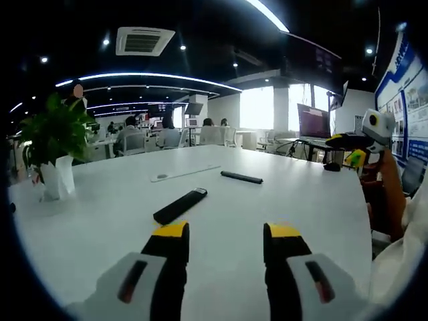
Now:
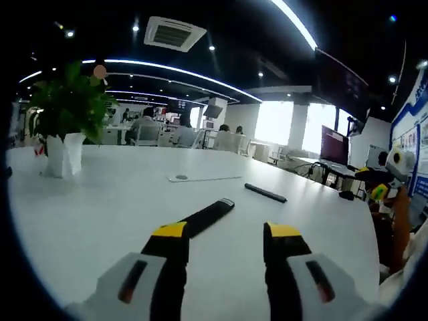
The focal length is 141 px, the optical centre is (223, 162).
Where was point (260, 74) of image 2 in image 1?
[235, 65]
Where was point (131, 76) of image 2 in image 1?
[109, 89]
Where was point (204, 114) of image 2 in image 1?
[185, 112]
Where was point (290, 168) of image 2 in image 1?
[280, 151]
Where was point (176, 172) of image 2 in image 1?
[157, 173]
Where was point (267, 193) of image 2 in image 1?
[242, 177]
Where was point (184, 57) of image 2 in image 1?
[158, 61]
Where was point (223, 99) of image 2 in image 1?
[203, 95]
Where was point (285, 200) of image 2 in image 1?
[261, 181]
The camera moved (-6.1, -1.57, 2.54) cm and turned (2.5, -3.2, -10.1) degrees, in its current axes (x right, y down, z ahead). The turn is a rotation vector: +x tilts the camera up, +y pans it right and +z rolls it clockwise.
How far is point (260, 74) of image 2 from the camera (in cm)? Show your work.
In image 1: (235, 65)
Lens distortion: too large to triangulate
Depth by eye: about 342.6 cm
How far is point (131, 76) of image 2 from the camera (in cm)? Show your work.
In image 1: (109, 89)
Lens distortion: too large to triangulate
Depth by eye: about 387.0 cm
